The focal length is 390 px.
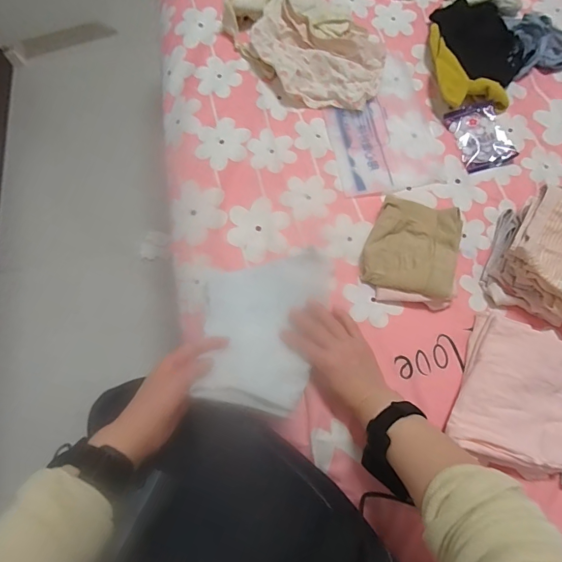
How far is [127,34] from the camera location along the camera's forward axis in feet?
4.815

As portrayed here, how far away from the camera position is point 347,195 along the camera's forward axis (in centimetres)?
57.4

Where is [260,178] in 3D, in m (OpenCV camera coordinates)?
(-0.029, -0.154, 0.591)

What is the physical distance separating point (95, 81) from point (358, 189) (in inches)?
54.47

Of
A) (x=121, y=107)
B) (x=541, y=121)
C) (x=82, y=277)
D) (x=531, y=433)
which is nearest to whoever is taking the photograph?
(x=531, y=433)

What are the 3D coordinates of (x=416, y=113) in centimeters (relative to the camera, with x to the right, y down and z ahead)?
(21.6, -26.5, 60.5)

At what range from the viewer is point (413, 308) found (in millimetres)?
521

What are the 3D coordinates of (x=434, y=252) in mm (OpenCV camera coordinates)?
(208, -39, 519)

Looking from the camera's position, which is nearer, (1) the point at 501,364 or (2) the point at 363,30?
(1) the point at 501,364

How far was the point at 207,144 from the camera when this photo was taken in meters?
0.611

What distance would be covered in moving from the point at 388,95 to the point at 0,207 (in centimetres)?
112.4

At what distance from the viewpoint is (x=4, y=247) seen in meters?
1.116

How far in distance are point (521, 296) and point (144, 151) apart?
1017mm

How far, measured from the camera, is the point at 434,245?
52.3cm

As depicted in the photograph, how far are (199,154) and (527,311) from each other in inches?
20.43

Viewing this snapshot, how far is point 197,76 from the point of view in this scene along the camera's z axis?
25.88 inches

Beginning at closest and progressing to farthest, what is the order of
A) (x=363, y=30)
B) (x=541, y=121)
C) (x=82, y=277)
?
(x=541, y=121)
(x=363, y=30)
(x=82, y=277)

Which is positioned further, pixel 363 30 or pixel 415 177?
pixel 363 30

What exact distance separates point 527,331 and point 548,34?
49.0 cm

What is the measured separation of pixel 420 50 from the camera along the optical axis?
648 mm

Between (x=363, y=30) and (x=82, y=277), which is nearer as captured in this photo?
(x=363, y=30)

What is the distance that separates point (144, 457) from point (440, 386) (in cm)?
34.9

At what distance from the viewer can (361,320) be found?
519 mm
